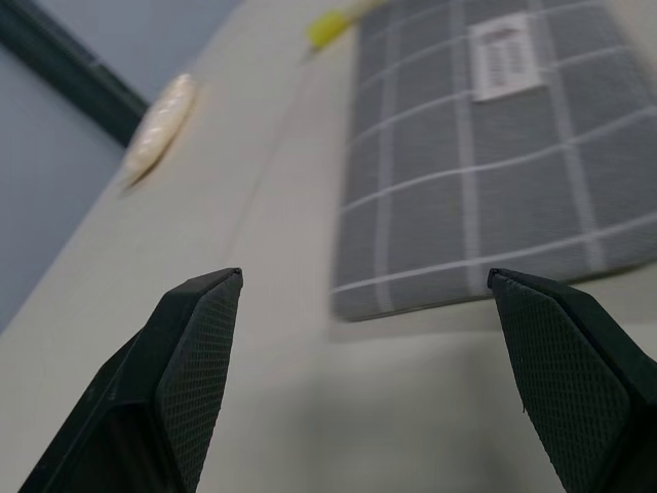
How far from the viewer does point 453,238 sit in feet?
0.513

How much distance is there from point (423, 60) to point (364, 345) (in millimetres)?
163

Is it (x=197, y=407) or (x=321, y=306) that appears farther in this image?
(x=321, y=306)

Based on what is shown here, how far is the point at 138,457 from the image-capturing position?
58 mm

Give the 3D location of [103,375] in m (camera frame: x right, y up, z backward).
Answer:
(-0.036, -0.020, -0.063)

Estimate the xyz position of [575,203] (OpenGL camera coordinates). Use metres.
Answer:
(0.085, 0.015, -0.139)

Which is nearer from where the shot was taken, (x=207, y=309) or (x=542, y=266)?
(x=207, y=309)

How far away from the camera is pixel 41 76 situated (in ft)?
2.625

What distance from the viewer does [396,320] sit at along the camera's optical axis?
0.161 meters

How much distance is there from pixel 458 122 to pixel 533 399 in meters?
0.142

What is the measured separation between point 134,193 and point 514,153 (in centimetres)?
47.9

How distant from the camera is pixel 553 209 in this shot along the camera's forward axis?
0.142 meters

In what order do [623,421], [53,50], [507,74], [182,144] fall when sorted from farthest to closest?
[53,50] → [182,144] → [507,74] → [623,421]

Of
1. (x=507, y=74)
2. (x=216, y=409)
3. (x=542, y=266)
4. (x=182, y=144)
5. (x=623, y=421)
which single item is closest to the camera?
(x=623, y=421)

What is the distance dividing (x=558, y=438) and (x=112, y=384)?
7.6 centimetres

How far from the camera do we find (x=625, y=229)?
124mm

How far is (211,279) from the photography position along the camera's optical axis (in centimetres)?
8.9

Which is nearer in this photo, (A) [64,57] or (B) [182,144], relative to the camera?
(B) [182,144]

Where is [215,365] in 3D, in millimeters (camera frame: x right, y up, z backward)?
(-23, -24, -81)

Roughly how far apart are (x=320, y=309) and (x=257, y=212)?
12.6 centimetres

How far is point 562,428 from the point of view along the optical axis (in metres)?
0.072

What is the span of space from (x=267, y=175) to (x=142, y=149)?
0.261m

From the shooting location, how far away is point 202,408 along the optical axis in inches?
2.89
